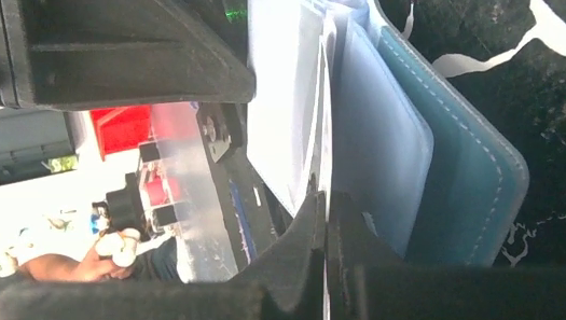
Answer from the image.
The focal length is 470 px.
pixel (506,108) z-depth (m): 0.104
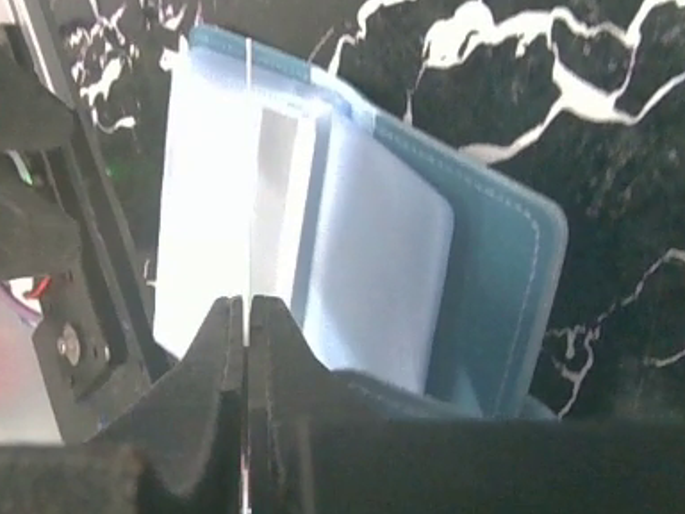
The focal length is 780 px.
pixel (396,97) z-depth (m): 0.191
